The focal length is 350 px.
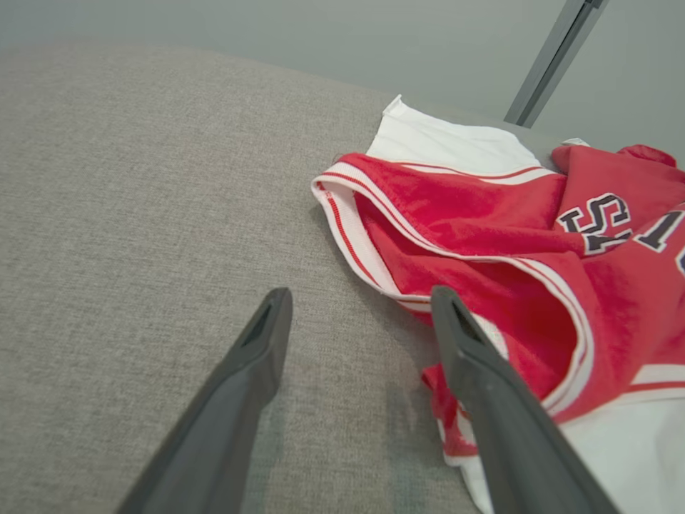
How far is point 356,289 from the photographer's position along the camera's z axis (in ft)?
0.541

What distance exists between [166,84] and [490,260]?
0.270 metres

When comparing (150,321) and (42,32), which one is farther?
(42,32)

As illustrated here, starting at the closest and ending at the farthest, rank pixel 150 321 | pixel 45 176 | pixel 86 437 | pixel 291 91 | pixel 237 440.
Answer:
pixel 237 440
pixel 86 437
pixel 150 321
pixel 45 176
pixel 291 91

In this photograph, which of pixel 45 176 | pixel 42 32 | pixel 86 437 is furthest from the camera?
pixel 42 32

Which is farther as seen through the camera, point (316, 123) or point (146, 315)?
point (316, 123)

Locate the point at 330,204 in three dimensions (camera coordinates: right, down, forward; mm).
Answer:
(-6, -26, 177)

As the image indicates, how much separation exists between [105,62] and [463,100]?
1.783 feet

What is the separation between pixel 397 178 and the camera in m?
0.194

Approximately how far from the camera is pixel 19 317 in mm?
137

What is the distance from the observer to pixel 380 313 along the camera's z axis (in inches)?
6.26

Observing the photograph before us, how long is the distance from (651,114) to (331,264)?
2.584 feet

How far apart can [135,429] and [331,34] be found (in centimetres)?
59.8

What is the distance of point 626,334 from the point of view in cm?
12.7

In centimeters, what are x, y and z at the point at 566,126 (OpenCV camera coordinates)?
(43.6, -25.5, 64.5)

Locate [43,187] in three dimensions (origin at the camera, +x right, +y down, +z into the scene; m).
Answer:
(-0.150, -0.035, 0.182)

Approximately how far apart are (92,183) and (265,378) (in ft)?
0.556

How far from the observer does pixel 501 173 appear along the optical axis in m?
0.252

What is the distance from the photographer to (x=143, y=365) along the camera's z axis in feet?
0.434

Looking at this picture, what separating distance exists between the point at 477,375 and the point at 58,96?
1.019 feet

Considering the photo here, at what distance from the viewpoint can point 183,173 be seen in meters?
0.203

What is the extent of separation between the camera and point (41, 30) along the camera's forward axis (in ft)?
1.843

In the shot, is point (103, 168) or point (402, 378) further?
point (103, 168)
